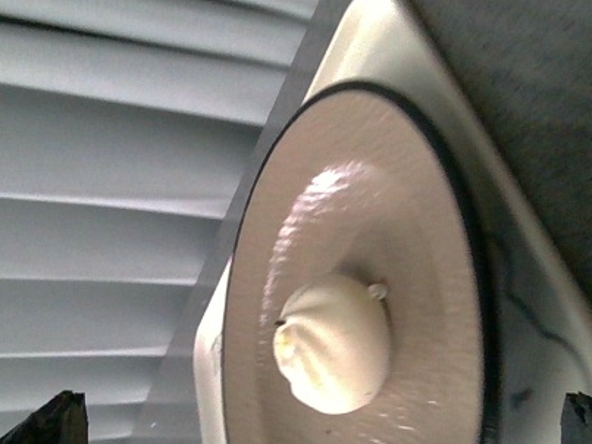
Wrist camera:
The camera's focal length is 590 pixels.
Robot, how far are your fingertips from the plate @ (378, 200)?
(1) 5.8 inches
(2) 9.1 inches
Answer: 1
